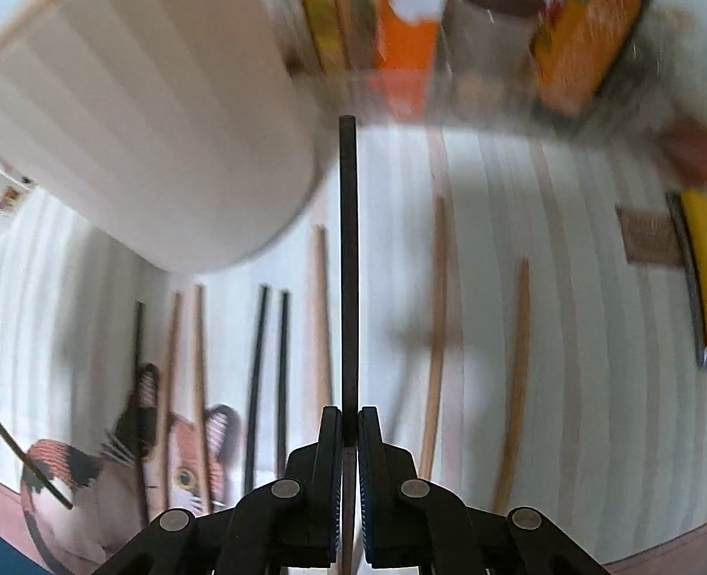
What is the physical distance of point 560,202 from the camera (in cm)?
24.8

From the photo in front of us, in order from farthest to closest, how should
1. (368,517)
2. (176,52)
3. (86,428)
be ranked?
(86,428) > (176,52) > (368,517)

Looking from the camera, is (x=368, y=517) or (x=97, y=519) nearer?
(x=368, y=517)

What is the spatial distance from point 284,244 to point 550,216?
20.3 centimetres

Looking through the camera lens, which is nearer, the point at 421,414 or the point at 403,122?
the point at 421,414

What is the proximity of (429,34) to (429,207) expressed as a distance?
125 mm

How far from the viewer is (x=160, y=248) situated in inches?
8.50

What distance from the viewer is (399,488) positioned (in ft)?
0.231

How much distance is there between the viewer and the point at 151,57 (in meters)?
0.096

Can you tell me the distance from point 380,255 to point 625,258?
205mm

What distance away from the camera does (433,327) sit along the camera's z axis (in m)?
0.230

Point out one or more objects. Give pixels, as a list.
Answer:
- slim black chopstick (349, 279)

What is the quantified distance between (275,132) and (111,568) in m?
0.202

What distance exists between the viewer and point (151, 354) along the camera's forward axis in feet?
0.791

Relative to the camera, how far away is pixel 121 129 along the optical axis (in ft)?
0.372

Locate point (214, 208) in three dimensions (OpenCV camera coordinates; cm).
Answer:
(-7.9, -4.7, 19.3)

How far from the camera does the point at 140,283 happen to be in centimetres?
25.8

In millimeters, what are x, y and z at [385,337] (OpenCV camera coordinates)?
(21, 32, 230)
